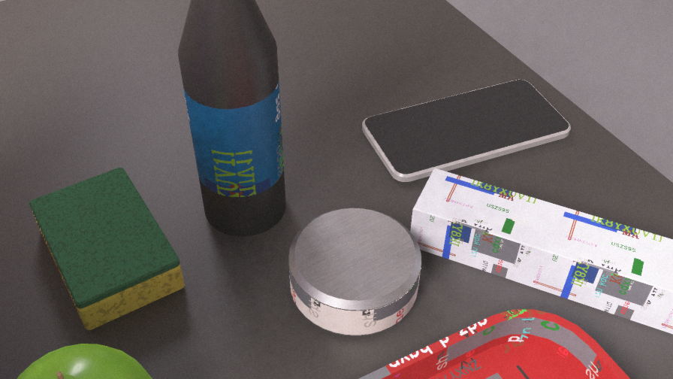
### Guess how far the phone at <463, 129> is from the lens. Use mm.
600 millimetres

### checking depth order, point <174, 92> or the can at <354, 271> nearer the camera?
the can at <354, 271>

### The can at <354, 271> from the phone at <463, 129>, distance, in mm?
194 millimetres

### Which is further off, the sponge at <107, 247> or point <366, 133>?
point <366, 133>

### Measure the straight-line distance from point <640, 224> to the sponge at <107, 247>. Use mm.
374 millimetres

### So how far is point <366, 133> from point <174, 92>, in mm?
176 millimetres

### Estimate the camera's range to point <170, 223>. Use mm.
535 millimetres

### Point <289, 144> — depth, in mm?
598 millimetres

